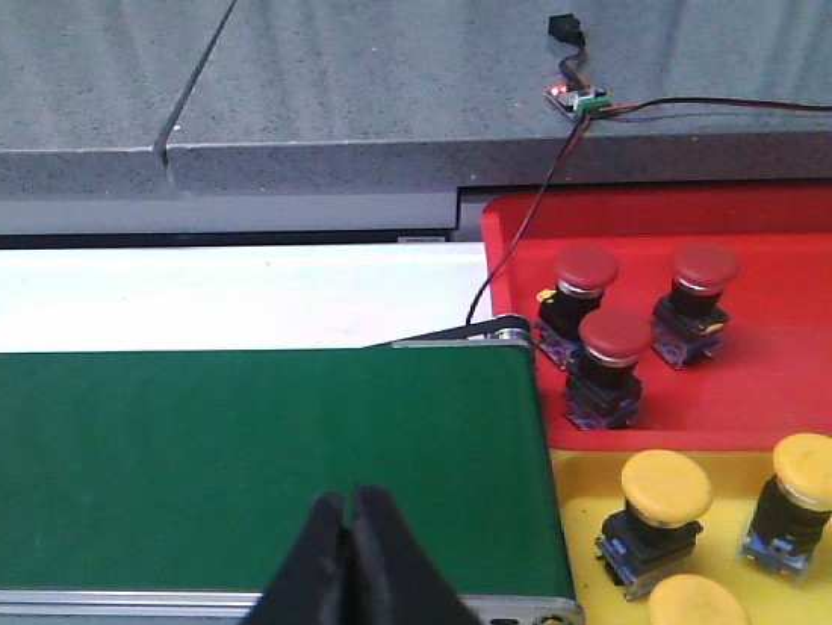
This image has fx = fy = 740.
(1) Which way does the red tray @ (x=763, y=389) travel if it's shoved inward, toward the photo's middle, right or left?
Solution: Left
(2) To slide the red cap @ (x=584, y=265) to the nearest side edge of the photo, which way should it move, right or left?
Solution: Right
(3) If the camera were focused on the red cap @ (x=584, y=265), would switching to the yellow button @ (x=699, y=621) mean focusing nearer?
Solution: Yes
